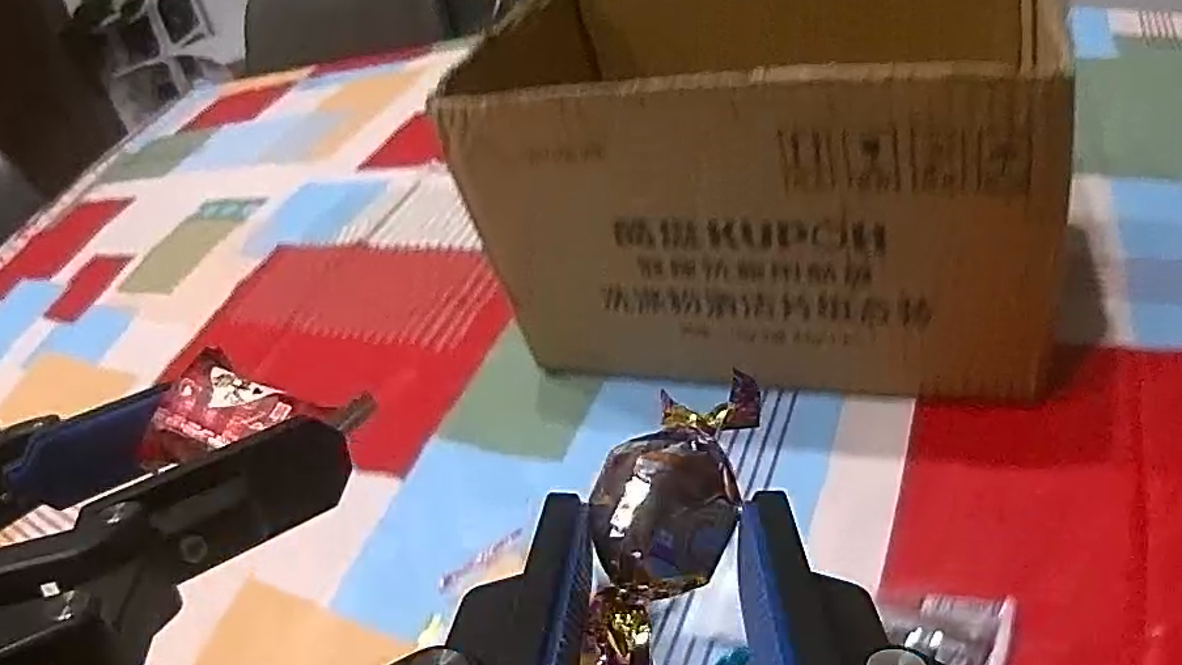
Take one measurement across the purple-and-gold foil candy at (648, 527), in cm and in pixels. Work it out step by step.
Real size ≈ 2.2 cm
Edge pixels: (587, 498), (717, 560)
Size in pixels = sqrt((717 - 587)^2 + (560 - 498)^2) = 144 px
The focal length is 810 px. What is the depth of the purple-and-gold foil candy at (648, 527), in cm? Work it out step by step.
Distance = focal length * real size / size in pixels = 810 * 2.2 / 144 = 12.4 cm
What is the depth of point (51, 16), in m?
1.716
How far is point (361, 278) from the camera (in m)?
0.503
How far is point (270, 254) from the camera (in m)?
0.562
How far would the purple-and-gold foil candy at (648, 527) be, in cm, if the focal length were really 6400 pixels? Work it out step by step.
Distance = focal length * real size / size in pixels = 6400 * 2.2 / 144 = 97.8 cm
